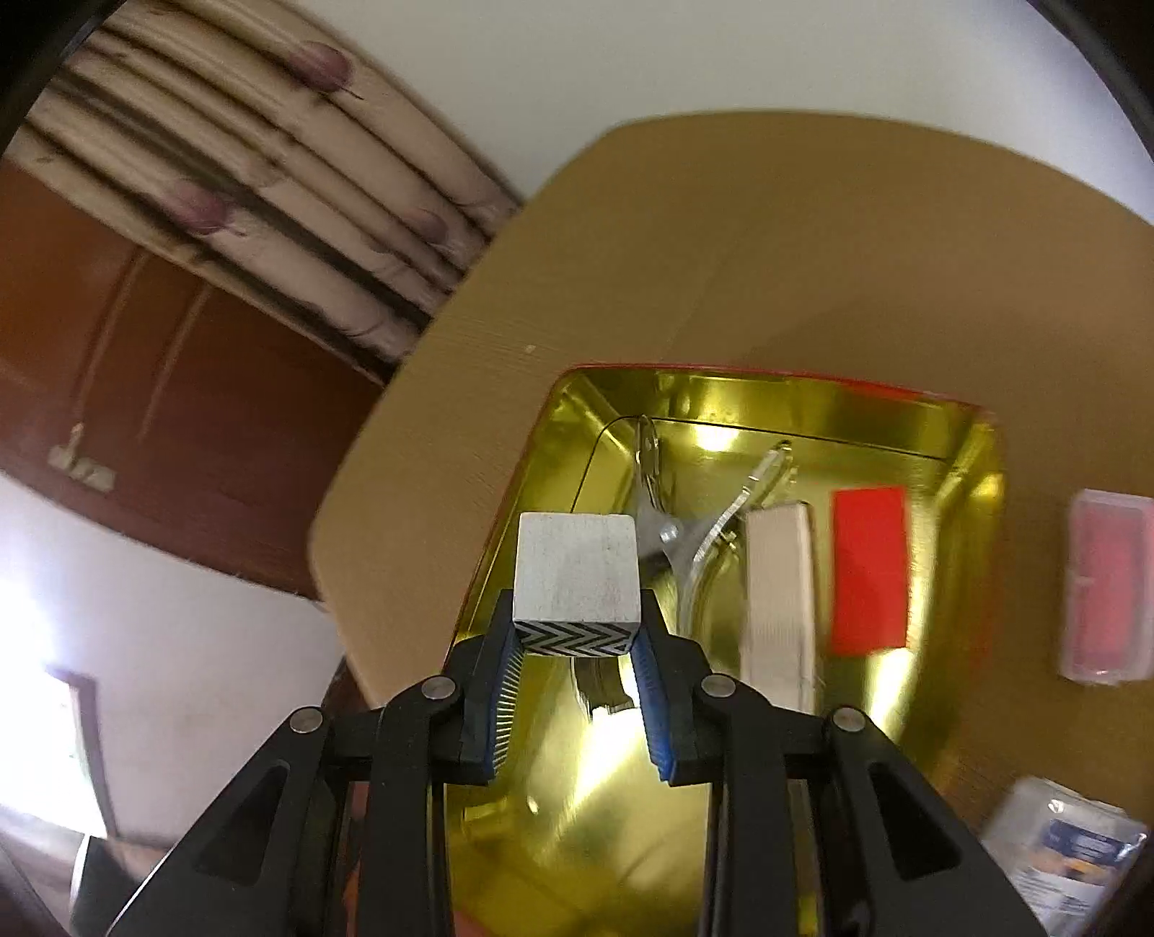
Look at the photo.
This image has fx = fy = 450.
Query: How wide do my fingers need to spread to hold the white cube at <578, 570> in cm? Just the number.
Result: 2.9
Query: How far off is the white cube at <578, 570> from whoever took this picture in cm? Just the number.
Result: 10.2
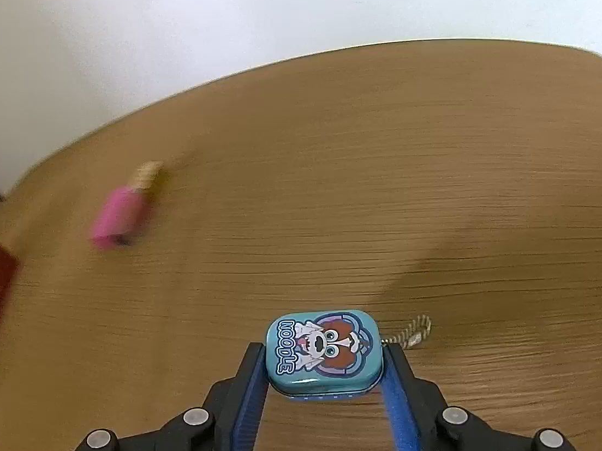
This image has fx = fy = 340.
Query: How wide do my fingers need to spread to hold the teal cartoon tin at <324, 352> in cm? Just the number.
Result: 3.9
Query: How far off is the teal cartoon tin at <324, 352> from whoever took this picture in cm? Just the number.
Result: 10.6
